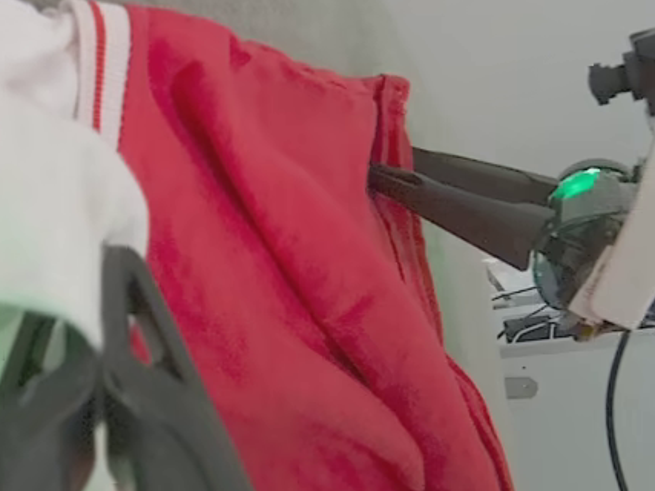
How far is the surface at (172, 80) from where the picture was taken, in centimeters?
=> 18.1
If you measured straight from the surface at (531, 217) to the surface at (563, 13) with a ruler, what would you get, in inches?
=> 25.6
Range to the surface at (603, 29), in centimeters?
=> 98.8
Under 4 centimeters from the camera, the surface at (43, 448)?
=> nope
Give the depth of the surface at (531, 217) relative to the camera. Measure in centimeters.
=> 36.8
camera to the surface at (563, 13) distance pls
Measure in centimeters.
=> 94.2
